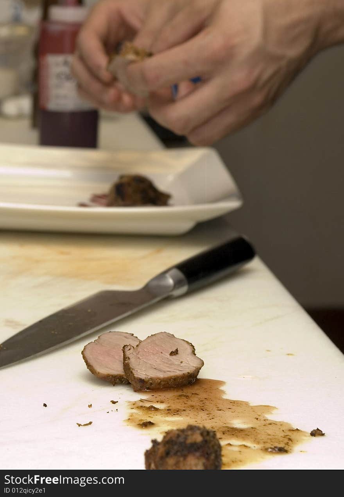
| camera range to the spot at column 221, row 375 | 83 cm |
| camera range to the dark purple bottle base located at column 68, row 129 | 148 cm |
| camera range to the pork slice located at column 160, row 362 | 81 cm |
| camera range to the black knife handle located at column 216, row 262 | 99 cm |
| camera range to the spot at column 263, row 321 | 92 cm |
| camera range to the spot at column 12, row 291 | 96 cm |
